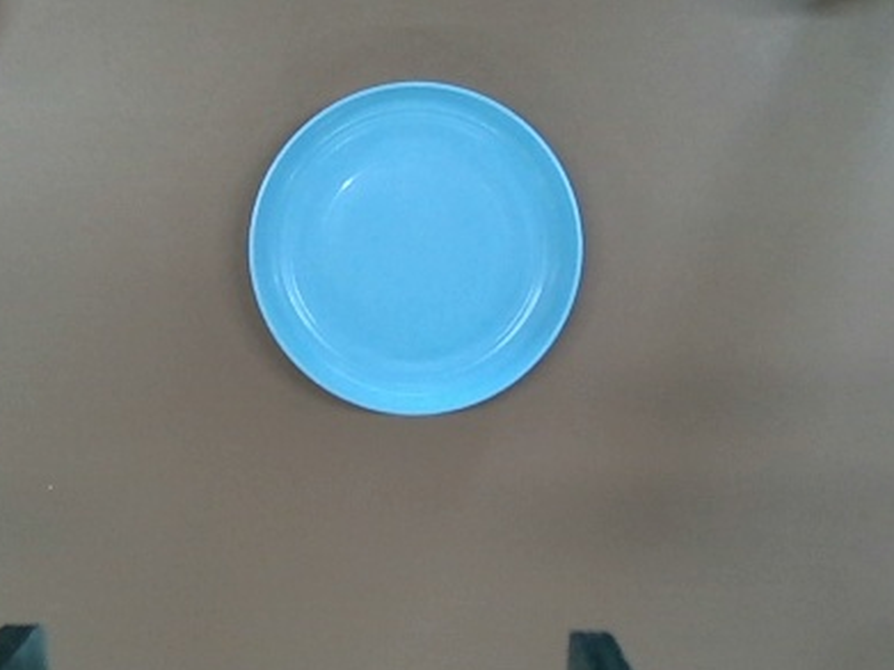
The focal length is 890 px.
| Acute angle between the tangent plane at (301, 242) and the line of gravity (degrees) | 80 deg |
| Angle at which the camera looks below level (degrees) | 81 deg |
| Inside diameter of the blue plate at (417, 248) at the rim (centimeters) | 19 cm |
